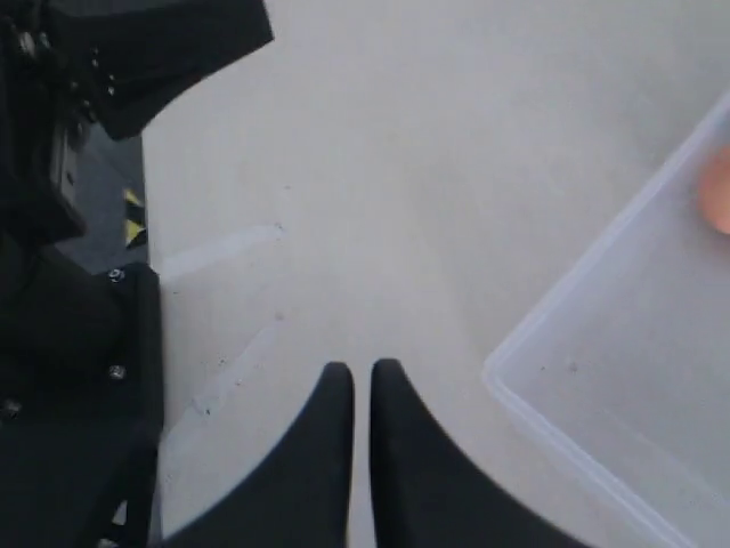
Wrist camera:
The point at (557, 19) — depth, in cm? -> 48.6 centimeters
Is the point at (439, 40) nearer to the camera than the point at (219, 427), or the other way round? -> the point at (219, 427)
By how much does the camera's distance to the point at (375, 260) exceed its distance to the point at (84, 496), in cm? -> 7.8 centimeters
